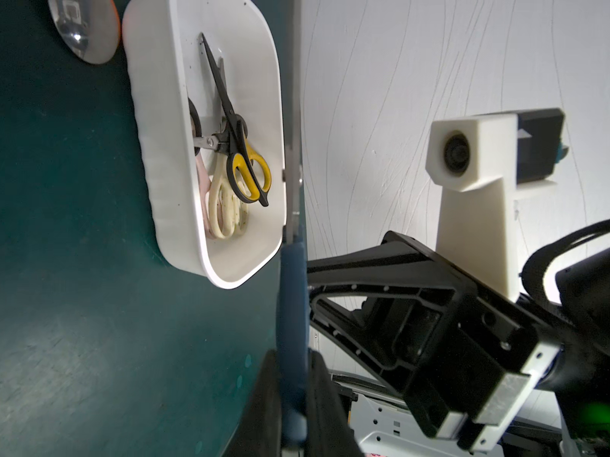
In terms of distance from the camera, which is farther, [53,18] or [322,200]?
[322,200]

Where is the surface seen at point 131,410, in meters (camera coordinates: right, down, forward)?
(-0.143, 0.140, 0.208)

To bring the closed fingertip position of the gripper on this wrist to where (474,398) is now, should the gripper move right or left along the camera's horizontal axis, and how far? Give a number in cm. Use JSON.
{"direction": "right", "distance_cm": 7.8}

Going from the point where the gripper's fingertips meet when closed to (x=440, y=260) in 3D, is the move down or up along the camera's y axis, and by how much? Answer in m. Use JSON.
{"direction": "up", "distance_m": 0.031}

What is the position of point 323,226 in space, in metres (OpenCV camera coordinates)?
(0.046, -0.005, 0.646)

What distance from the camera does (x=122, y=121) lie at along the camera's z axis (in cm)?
18.6

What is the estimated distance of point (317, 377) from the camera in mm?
78

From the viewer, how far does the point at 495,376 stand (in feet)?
0.369

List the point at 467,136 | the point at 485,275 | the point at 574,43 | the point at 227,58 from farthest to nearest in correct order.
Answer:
the point at 574,43 > the point at 227,58 > the point at 485,275 > the point at 467,136

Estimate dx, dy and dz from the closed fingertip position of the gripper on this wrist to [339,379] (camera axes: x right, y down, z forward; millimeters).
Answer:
(99, 347, 634)

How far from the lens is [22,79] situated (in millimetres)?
133

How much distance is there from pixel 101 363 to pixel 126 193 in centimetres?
11.9

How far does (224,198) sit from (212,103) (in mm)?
98

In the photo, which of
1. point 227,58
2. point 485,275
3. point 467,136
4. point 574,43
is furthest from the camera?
point 574,43

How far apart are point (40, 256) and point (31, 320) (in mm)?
35

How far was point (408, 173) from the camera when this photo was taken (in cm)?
55.5

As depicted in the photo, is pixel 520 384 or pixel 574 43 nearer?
pixel 520 384

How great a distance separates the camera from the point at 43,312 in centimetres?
14.9

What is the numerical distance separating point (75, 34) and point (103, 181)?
0.086 metres

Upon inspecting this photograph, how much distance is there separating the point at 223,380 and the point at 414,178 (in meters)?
0.495

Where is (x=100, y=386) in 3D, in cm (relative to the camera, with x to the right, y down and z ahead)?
(-15.0, 10.8, 18.4)

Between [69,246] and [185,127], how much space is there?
0.104 m

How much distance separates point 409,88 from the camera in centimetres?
51.1

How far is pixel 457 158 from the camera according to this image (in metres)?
0.121

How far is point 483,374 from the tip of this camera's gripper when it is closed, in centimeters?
8.4

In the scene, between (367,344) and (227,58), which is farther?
(227,58)

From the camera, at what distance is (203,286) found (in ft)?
0.927
